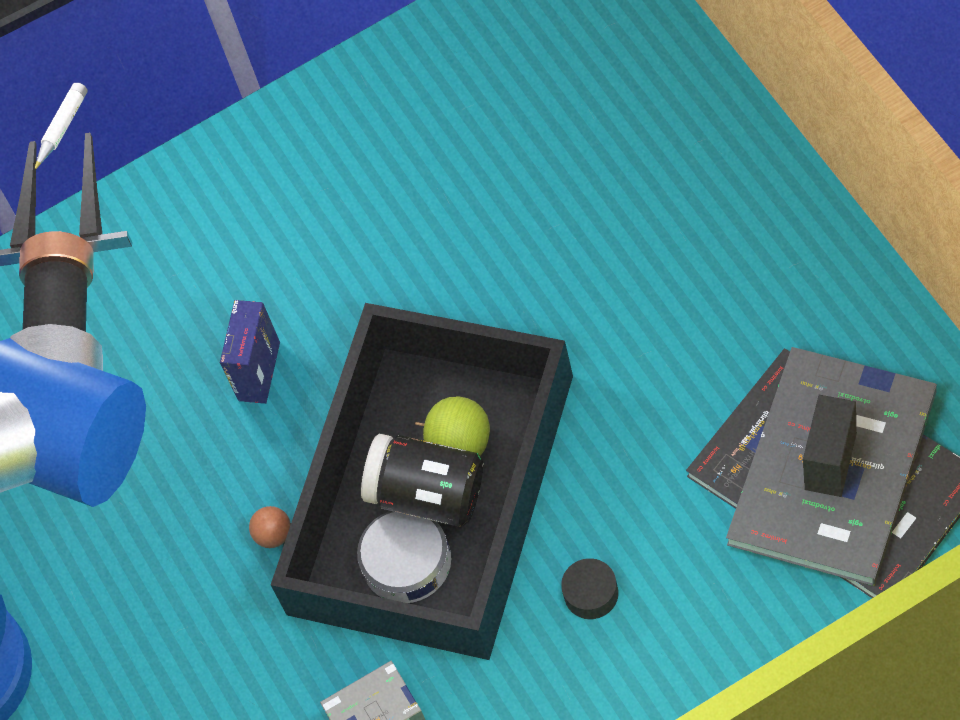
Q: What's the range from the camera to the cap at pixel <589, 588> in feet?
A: roughly 8.1ft
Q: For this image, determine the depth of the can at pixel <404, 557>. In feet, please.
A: roughly 8.2ft
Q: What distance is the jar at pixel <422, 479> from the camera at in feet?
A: roughly 8.1ft
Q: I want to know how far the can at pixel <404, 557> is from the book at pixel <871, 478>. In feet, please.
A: roughly 1.4ft
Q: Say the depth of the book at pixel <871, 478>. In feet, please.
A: roughly 8.1ft
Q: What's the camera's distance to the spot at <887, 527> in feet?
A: roughly 8.0ft
